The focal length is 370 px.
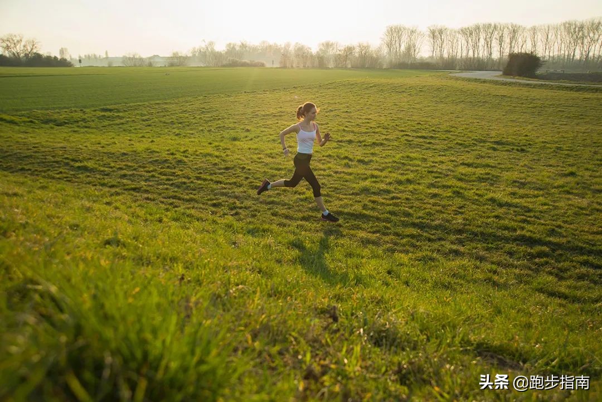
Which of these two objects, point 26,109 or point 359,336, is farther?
point 26,109

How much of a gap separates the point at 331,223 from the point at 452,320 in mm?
5005

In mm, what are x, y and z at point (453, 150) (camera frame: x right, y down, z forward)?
(6460, -2149, 15844)

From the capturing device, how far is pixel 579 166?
44.3ft

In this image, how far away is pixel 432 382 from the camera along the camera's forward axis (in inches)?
104

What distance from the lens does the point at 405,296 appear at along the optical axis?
16.5 feet

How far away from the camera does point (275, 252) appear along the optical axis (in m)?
6.60

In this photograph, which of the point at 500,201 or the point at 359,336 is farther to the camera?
the point at 500,201

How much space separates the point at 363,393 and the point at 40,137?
20512 millimetres

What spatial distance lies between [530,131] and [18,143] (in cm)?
2402

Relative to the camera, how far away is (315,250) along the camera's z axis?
7.16 metres

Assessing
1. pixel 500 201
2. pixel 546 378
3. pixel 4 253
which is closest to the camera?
pixel 4 253

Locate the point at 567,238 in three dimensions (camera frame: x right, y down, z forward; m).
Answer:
(5.78, 0.81, 8.12)

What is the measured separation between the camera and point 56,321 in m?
1.75

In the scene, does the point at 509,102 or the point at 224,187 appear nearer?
the point at 224,187

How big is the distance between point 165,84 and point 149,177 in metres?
41.0

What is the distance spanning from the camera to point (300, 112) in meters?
8.53

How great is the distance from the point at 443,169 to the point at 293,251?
8.27m

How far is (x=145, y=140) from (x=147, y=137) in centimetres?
89

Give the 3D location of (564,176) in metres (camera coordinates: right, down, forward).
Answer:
(8.84, -0.82, 12.55)

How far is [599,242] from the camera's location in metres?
7.92

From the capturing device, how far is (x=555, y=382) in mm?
3039

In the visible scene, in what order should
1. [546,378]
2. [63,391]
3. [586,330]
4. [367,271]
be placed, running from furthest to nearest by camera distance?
[367,271]
[586,330]
[546,378]
[63,391]
